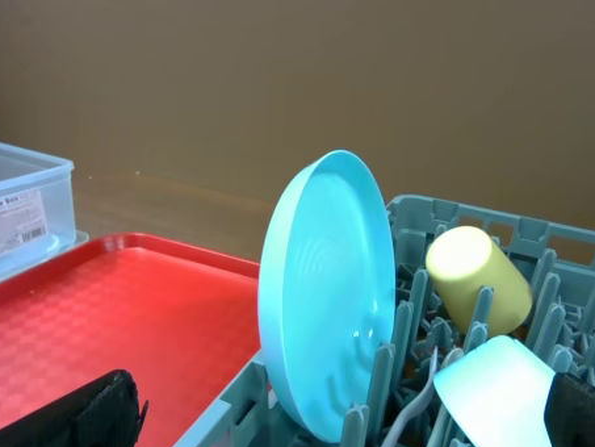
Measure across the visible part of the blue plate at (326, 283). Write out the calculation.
Actual span: about 17.1 cm
Opposite edges: (318, 437), (334, 151)
Span in pixels = sqrt((334 - 318)^2 + (437 - 151)^2) = 286 px
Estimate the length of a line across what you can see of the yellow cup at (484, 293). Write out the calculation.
Actual span: about 9.9 cm
Opposite edges: (442, 234), (511, 330)
Span in pixels = sqrt((511 - 442)^2 + (330 - 234)^2) = 118 px
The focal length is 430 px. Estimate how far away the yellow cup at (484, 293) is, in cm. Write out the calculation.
Depth = focal length * actual span / span in pixels = 430 * 9.9 / 118 = 36.1 cm
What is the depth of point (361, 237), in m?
0.341
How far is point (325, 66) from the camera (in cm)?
59.1
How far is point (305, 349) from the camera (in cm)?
27.2
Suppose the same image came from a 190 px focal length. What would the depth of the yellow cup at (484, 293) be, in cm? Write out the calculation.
Depth = focal length * actual span / span in pixels = 190 * 9.9 / 118 = 15.9 cm
